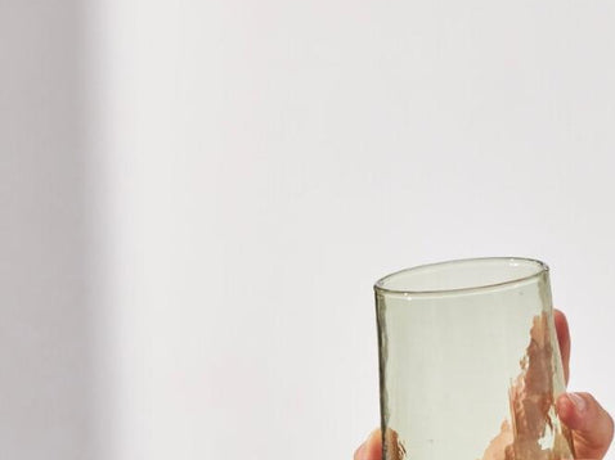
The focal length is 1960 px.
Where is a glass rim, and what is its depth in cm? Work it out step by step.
Location: (465, 288)
Opposite edges: (373, 287), (547, 267)
Span in the image = √((547 − 373)² + (287 − 267)²) = 175 px
Actual span ≈ 7.0 cm
Depth = focal length × actual span / span in the image = 1960 × 7.0 / 175 = 78.4 cm
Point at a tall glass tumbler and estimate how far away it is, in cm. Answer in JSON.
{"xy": [471, 418], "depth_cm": 77.3}
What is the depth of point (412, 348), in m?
0.78
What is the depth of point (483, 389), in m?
0.77
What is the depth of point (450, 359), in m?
0.77
